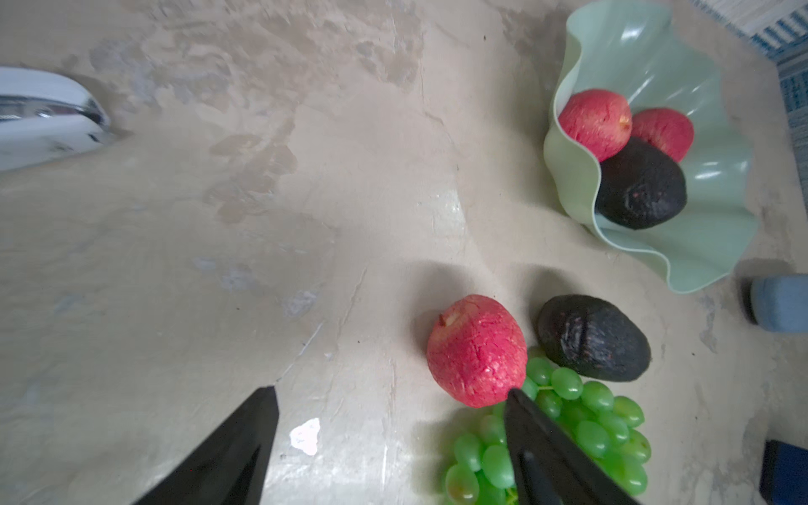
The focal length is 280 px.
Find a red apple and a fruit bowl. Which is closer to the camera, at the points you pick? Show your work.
Red apple: at (475, 348), depth ~ 14.9 cm
Fruit bowl: at (627, 55), depth ~ 26.2 cm
Comparison: 14.9 < 26.2
Closer to the camera: red apple
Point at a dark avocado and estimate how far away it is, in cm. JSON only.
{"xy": [590, 339], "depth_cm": 18.3}
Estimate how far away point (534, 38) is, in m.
0.285
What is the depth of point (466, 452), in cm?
16.9
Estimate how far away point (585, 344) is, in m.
0.184
